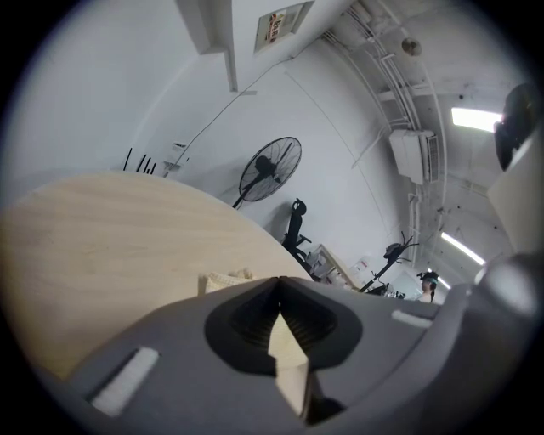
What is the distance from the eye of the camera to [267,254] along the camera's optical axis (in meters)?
0.508

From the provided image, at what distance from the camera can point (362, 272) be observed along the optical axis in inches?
110.11

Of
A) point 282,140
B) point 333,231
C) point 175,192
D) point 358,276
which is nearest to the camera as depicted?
point 175,192

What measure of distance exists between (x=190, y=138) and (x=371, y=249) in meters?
4.276

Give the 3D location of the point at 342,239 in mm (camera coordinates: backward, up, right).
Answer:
(-2388, -463, 1347)

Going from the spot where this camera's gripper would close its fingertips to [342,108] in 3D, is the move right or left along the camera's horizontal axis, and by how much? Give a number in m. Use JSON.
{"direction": "right", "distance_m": 0.915}

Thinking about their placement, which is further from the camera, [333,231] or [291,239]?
[333,231]

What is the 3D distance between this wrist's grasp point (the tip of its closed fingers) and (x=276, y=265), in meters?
0.405

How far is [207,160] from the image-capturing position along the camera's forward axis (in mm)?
1268

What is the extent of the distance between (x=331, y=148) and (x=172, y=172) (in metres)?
2.041

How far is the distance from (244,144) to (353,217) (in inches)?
86.29

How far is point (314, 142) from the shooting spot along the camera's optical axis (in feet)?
4.856

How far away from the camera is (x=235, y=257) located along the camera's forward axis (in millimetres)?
357

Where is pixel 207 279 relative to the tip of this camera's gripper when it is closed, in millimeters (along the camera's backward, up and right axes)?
(-120, -78, -147)

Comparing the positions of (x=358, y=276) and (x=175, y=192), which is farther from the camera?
(x=358, y=276)

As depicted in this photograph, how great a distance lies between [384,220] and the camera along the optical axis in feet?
8.382

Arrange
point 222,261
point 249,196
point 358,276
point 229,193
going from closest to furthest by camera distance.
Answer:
point 222,261 → point 249,196 → point 229,193 → point 358,276

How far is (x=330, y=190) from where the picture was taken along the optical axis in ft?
6.057

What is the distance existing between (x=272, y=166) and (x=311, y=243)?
1.576 metres

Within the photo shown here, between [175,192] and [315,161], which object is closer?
[175,192]

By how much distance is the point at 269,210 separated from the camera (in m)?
1.745

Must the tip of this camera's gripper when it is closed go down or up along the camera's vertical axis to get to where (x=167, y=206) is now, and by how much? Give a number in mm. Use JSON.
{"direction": "up", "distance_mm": 82}

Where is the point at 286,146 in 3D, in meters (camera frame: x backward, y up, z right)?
(-1.003, 0.594, 0.098)

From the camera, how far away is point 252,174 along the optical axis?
3.550ft

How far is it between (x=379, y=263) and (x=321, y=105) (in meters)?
4.289

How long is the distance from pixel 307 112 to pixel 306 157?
576 mm

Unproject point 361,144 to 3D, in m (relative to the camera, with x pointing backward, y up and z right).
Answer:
(-1.622, 1.138, 1.354)
